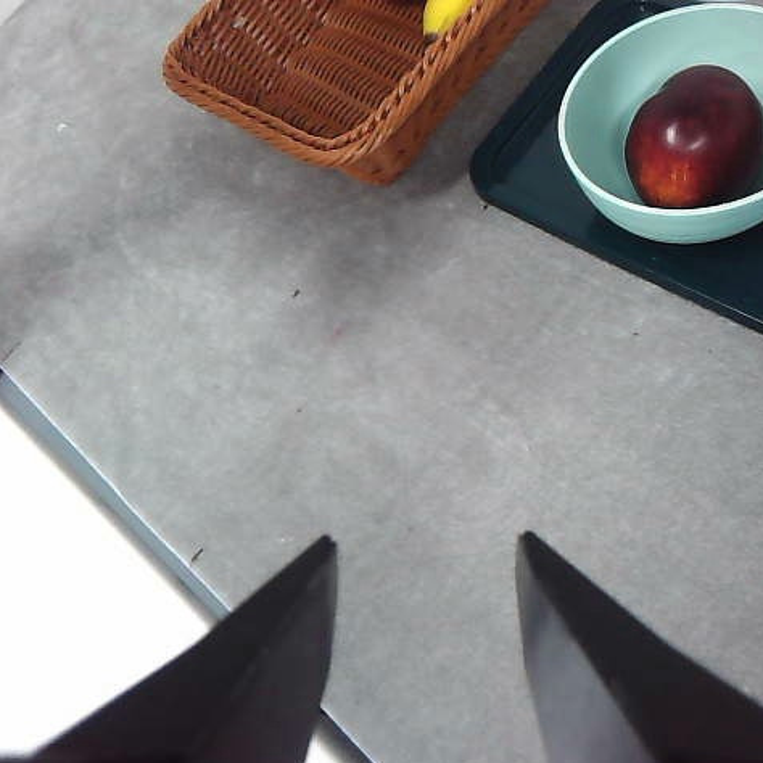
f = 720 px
[INFO] the plum horizontal offset from tool tip (cm; count right as positive): +12.0
[INFO] EE vertical move in image to aim at the teal bowl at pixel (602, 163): up
[INFO] the teal bowl L/R of the jaws: right
